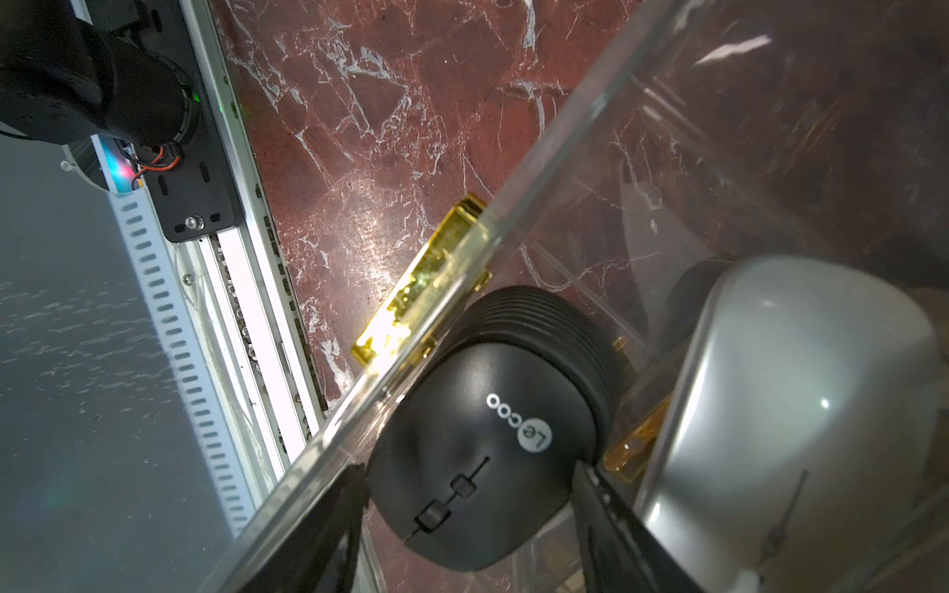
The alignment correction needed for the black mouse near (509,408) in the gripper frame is 0.4 inches right and 0.8 inches up.
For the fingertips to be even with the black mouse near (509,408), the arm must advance 0.2 inches.
